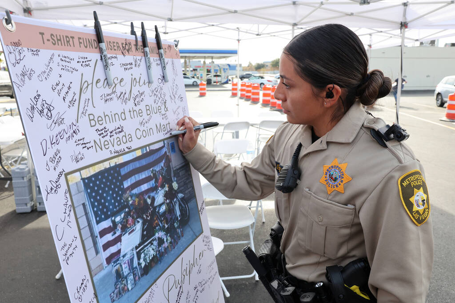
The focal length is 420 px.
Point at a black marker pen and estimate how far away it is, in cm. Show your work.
Pixel: (103, 49)
Edges: (94, 10), (110, 85)
Size in pixels = √((110 - 94)² + (85 - 10)²) = 77 px
True size ≈ 13.1 cm
Depth = focal length × true size / size in pixels = 420 × 13.1 / 77 = 71.5 cm
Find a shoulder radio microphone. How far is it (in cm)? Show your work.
Pixel: (289, 174)
Edges: (282, 192), (301, 143)
Size in pixels = √((301 - 282)² + (192 - 143)²) = 53 px
True size ≈ 10.1 cm
Depth = focal length × true size / size in pixels = 420 × 10.1 / 53 = 80.0 cm
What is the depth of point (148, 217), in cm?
78.5
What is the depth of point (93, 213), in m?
0.670
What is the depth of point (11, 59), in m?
0.577
